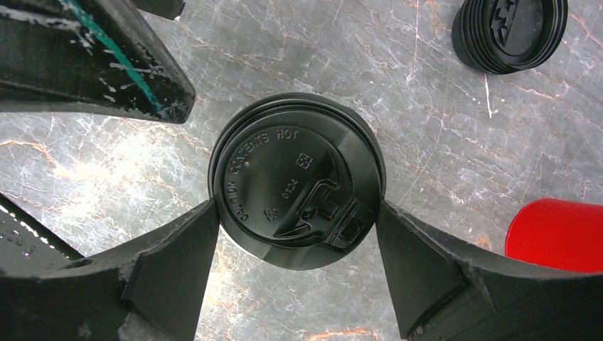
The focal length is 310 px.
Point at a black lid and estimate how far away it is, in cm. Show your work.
Location: (296, 181)
Endpoints: (213, 152), (378, 207)
Size in the image = √((378 - 213)² + (207 - 152)²) = 174 px
Real size ≈ 8.2 cm
Distance from the camera = focal length · real size / size in the image = 310 · 8.2 / 174 = 14.6 cm
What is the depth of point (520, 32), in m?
0.291
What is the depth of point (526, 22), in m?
0.290
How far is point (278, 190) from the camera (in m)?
0.144
